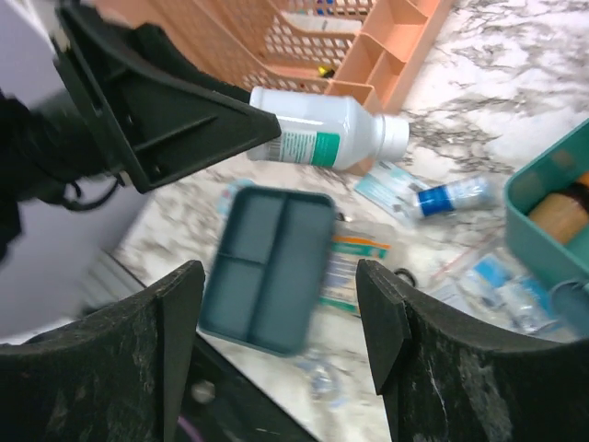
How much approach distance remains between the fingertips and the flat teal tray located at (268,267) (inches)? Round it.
~7 inches

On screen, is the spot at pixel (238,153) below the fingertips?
no

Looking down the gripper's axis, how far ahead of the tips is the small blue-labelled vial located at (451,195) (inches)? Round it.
~8 inches

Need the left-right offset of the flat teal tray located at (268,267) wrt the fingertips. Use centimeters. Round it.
left: 3 centimeters

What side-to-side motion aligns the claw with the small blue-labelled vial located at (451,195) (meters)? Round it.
right: 0.19 meters

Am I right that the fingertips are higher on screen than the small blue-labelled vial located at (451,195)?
no

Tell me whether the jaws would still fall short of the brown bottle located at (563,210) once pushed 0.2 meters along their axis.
no

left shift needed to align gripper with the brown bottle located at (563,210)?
no

